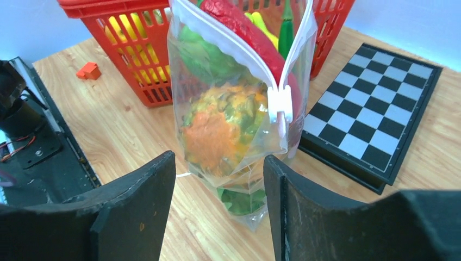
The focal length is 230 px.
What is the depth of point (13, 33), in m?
0.608
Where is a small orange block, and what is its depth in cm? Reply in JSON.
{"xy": [88, 73], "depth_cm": 55.4}
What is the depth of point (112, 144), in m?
0.445
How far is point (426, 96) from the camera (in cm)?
42.0
